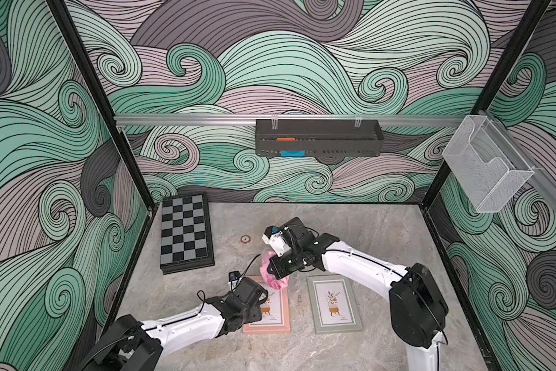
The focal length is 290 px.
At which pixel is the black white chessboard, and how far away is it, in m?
(186, 239), 1.067 m
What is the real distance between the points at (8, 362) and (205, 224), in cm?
65.3
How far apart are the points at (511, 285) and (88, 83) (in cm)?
137.3
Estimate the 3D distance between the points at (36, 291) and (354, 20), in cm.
104.6
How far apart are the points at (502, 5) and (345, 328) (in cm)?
95.7
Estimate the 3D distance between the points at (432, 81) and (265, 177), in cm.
64.7
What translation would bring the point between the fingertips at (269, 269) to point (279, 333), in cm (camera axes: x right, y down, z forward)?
3.2, 19.0, -2.0
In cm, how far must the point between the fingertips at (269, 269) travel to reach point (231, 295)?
21.9
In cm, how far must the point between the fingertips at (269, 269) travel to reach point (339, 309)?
25.7
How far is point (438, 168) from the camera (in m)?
1.14
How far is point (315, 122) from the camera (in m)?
0.96
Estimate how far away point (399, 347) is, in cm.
86.1
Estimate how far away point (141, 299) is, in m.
0.96
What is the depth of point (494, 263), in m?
0.90
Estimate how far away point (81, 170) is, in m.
0.84
